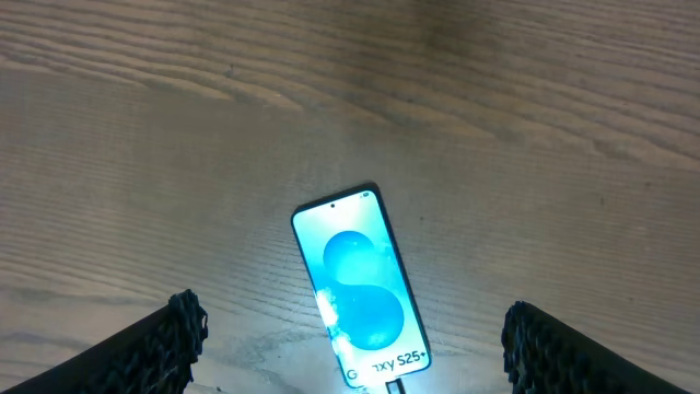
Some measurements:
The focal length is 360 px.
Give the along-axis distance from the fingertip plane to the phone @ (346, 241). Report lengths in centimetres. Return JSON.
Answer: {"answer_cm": 17.4}
